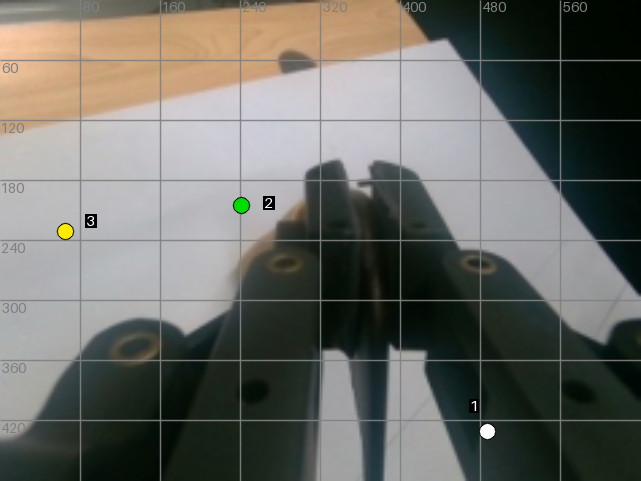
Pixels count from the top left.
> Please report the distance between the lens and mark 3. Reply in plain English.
That's 10.2 inches.
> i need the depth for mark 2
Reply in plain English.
12.8 inches or so.
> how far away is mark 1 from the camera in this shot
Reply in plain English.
About 2.5 inches.
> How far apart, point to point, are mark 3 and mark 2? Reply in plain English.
Approximately 4.5 inches.
